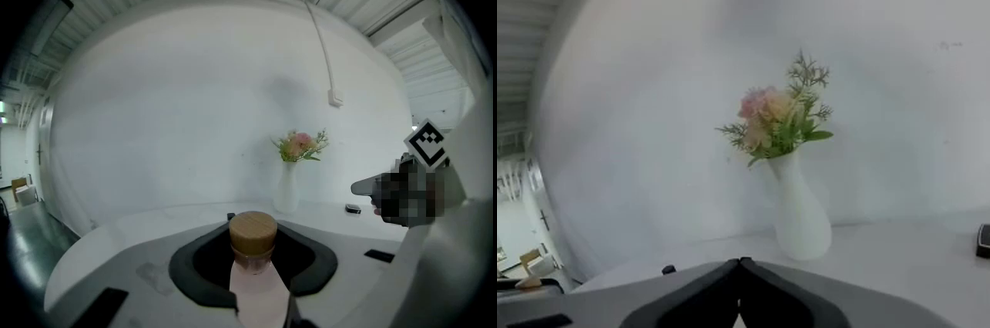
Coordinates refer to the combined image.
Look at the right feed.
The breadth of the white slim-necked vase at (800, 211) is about 8.1 centimetres.
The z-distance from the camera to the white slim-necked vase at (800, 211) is 30.7 centimetres.
